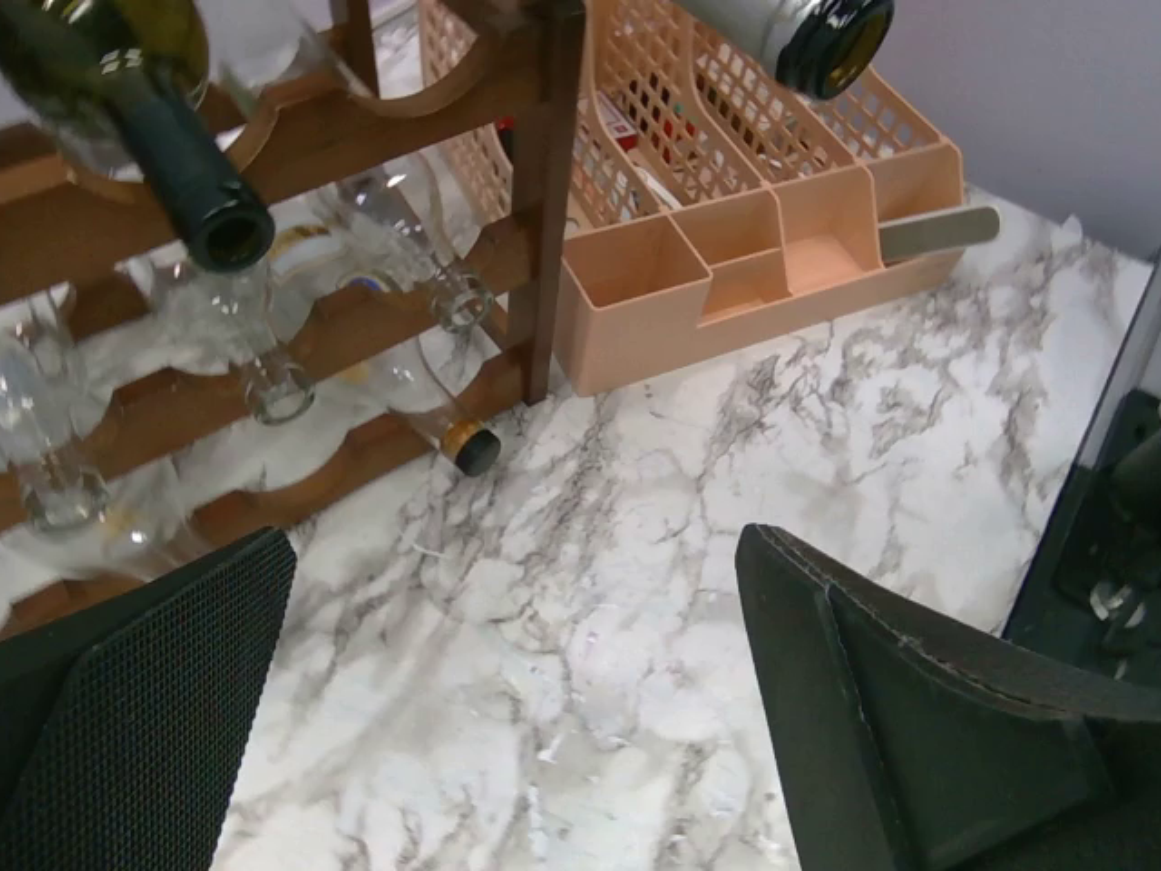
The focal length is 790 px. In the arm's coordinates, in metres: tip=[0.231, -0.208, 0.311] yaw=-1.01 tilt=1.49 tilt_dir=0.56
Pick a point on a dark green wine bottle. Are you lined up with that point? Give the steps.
Dark green wine bottle: pixel (102, 58)
Where the gripper would land, going straight down: (503, 826)
Offset right in the image ≈ -0.142 m
Offset up in the image ≈ 0.190 m
Image right, in the arm's axes = (cos(yaw), sin(yaw)) = (cos(-1.01), sin(-1.01)) = (0.532, -0.847)
Image up, in the arm's axes = (-sin(yaw), cos(yaw)) = (0.847, 0.532)
Move = offset right · image right + offset up · image up = -0.142 · (0.532, -0.847) + 0.190 · (0.847, 0.532) = (0.085, 0.221) m
New position = tip + move = (0.231, -0.208) + (0.085, 0.221) = (0.316, 0.013) m
Distance to move = √(0.085² + 0.221²) = 0.237 m
Lined up (within 0.02 m)? 0.237 ≥ 0.02, so no
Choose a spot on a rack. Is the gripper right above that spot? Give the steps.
Rack: pixel (58, 222)
Where the gripper would land, going straight down: (503, 826)
Offset right in the image ≈ -0.149 m
Offset up in the image ≈ 0.136 m
Image right, in the arm's axes = (cos(yaw), sin(yaw)) = (cos(-1.01), sin(-1.01)) = (0.532, -0.847)
Image up, in the arm's axes = (-sin(yaw), cos(yaw)) = (0.847, 0.532)
Move = offset right · image right + offset up · image up = -0.149 · (0.532, -0.847) + 0.136 · (0.847, 0.532) = (0.036, 0.199) m
New position = tip + move = (0.231, -0.208) + (0.036, 0.199) = (0.267, -0.009) m
Distance to move = √(0.036² + 0.199²) = 0.202 m
Lined up (within 0.02 m)? 0.202 ≥ 0.02, so no
